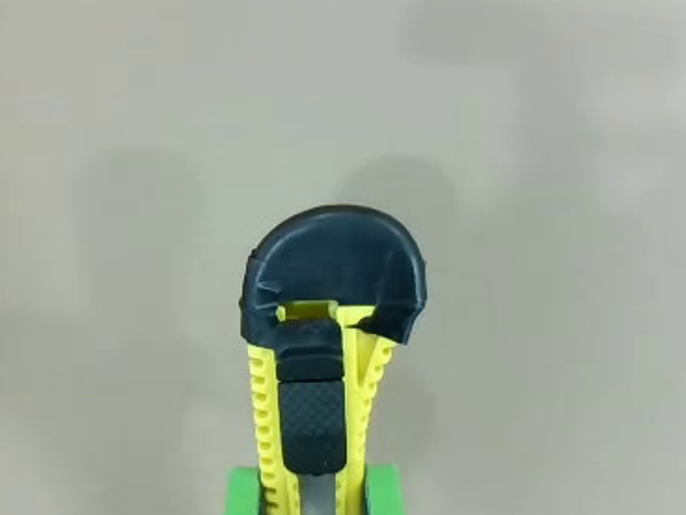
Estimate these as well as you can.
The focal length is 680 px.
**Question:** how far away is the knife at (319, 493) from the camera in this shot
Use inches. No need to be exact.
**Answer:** I'd say 5 in.

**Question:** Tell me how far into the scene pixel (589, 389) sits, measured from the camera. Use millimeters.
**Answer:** It's about 211 mm away.

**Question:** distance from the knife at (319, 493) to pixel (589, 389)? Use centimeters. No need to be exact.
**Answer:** 11 cm

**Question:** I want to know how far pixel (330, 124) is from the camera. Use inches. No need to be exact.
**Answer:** About 8 in.

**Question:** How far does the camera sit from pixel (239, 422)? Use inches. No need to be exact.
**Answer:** That's 9 in.

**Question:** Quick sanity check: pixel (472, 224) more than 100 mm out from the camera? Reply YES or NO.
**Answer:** YES.

